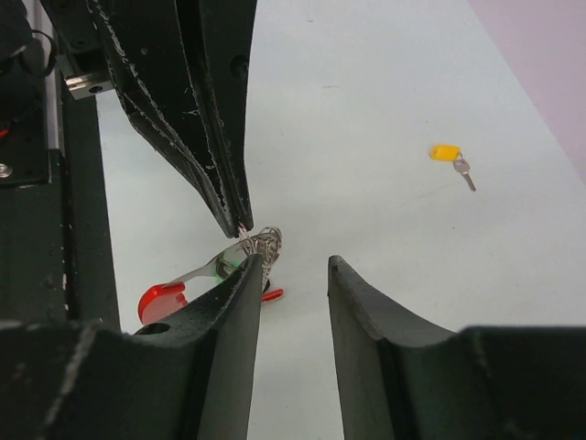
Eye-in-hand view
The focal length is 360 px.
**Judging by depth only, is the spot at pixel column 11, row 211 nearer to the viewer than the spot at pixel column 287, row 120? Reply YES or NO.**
YES

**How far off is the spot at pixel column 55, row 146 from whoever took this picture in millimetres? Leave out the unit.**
387

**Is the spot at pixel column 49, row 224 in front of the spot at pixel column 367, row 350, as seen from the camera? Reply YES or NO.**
NO

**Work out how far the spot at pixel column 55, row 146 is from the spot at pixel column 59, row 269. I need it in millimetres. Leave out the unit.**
142

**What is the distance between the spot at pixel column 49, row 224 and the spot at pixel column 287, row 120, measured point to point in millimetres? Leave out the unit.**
300

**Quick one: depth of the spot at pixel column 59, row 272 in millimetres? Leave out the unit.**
335

